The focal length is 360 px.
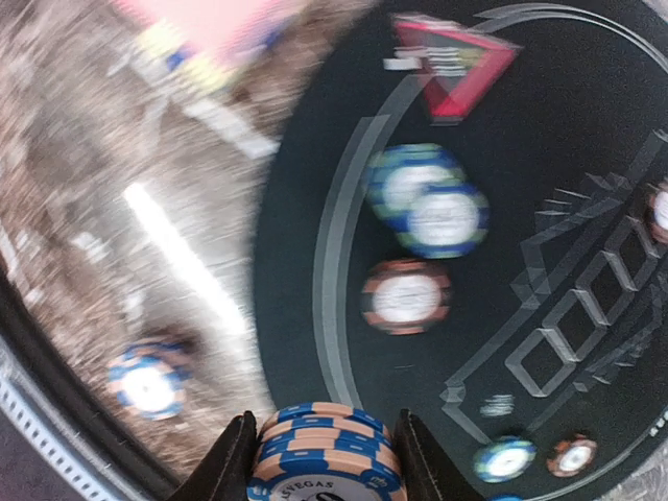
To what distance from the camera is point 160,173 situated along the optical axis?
189 mm

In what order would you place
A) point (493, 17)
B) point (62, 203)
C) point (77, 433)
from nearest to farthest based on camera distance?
point (493, 17)
point (62, 203)
point (77, 433)

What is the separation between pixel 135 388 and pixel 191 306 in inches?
2.34

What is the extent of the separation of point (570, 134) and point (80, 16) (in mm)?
337

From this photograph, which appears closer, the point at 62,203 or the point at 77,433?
the point at 62,203

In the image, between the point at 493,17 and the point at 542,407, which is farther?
the point at 542,407

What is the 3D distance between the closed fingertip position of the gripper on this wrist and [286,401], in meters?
0.123

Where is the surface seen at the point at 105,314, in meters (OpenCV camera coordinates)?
(-0.143, 0.041, 0.202)

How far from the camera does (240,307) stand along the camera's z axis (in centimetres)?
20.0

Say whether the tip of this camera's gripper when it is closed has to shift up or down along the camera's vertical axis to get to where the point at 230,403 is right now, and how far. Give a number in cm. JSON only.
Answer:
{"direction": "down", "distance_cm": 4.6}

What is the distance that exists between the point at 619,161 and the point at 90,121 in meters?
0.352

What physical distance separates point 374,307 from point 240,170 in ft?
0.338

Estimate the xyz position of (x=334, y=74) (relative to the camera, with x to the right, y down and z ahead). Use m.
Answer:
(0.005, -0.096, 0.178)

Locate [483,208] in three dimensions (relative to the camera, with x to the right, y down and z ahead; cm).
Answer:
(9.0, -2.4, 18.9)

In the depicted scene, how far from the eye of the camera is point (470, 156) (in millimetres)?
184

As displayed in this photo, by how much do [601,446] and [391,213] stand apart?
291 mm

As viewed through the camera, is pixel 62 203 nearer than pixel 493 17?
No

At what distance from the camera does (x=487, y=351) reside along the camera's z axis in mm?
202

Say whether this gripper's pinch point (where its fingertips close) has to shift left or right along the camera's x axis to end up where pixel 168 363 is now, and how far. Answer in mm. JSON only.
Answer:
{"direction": "left", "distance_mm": 89}

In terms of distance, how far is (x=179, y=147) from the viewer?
0.186 meters

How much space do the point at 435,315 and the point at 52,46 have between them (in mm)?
313

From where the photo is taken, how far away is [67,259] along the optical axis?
0.196 meters

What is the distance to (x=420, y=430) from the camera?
7.9 cm

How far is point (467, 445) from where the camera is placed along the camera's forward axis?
8.39 inches

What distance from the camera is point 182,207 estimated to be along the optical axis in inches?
7.54

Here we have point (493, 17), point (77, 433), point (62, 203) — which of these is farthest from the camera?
point (77, 433)

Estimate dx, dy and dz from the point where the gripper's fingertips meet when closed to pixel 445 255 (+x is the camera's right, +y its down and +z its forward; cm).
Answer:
(6.1, -5.0, 8.0)
